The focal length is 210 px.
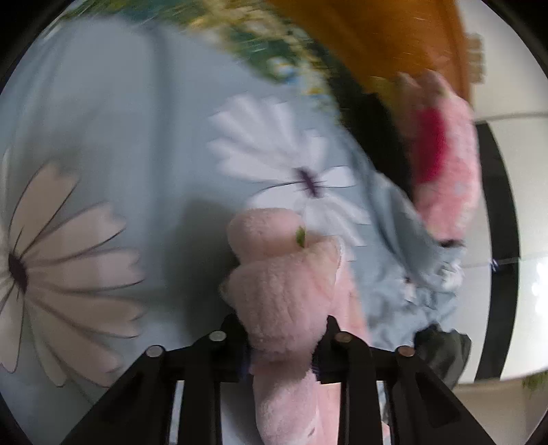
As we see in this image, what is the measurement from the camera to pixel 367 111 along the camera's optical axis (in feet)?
1.682

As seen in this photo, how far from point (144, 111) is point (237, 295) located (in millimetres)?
130

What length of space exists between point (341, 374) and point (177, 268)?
0.106m

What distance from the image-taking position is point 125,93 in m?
0.087

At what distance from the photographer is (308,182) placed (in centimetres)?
23.0

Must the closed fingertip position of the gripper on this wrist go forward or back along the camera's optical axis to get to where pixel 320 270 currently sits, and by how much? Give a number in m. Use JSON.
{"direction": "back", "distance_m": 0.035}

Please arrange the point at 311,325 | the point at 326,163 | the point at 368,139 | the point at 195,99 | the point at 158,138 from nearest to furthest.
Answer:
1. the point at 311,325
2. the point at 158,138
3. the point at 195,99
4. the point at 326,163
5. the point at 368,139

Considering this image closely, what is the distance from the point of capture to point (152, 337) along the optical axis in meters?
0.099

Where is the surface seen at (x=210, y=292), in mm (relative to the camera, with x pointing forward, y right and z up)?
(133, -44, -35)

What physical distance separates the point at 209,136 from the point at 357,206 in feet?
0.788

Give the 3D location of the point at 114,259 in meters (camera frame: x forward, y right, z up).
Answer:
(0.090, -0.088, -0.011)

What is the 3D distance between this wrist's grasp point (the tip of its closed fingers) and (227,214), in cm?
6.7

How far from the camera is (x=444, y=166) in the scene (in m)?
0.288

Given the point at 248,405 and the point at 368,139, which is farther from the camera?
the point at 368,139

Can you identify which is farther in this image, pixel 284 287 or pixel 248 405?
pixel 248 405

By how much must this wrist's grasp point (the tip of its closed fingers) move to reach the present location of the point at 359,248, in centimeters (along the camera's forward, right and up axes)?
(15.9, 11.9, 2.2)

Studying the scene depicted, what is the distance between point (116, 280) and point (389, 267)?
1.255 feet

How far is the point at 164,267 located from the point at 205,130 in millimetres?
104

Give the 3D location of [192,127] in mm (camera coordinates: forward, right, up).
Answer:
(130, -62, 82)

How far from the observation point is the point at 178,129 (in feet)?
0.389

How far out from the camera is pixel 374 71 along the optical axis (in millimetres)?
535

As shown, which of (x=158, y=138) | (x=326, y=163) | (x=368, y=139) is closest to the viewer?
(x=158, y=138)

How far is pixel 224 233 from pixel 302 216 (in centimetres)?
9.5

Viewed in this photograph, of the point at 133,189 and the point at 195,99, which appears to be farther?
the point at 195,99

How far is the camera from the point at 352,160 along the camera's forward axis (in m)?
0.318

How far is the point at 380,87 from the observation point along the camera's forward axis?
0.427 m

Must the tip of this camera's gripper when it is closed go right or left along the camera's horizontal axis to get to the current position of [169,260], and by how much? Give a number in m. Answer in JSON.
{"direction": "left", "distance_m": 0.064}
